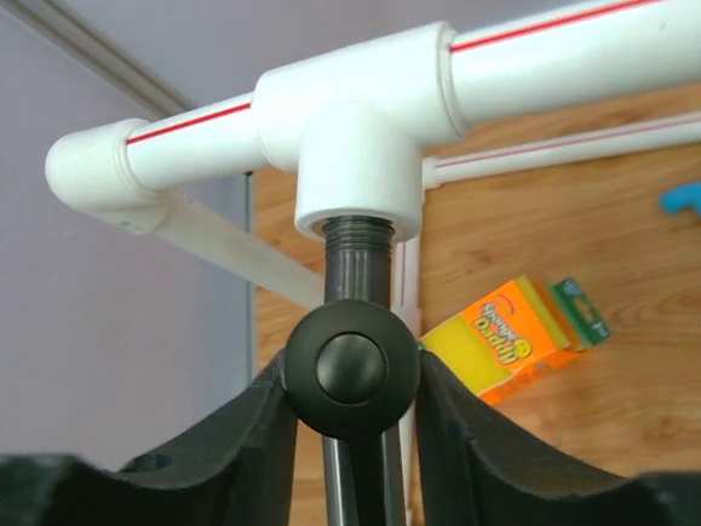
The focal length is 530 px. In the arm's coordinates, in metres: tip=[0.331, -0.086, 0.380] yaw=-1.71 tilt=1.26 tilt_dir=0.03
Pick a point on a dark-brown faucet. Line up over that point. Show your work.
Dark-brown faucet: at (351, 369)
Where the gripper would land: (551, 439)
Offset right in the image ≈ 0.015 m, after correcting for the viewing angle (in raw pixels, the point is left of the landing spot)
Offset up in the image ≈ -0.011 m, after correcting for the viewing angle (in raw pixels, the point is above the landing spot)
Image right, in the arm's axes = (cos(yaw), sin(yaw)) = (cos(-1.71), sin(-1.71)) = (-0.139, -0.990)
Image up, in the arm's axes = (-sin(yaw), cos(yaw)) = (0.990, -0.139)
Move = offset right × image right + offset up × image up = 0.015 × (-0.139, -0.990) + (-0.011) × (0.990, -0.139) = (-0.013, -0.013) m
Goal = tip + move = (0.331, -0.086) + (-0.013, -0.013) = (0.318, -0.099) m
Distance to move = √((-0.013)² + (-0.013)²) = 0.018 m
Lined up already (within 0.02 m)? 0.018 < 0.02, so yes
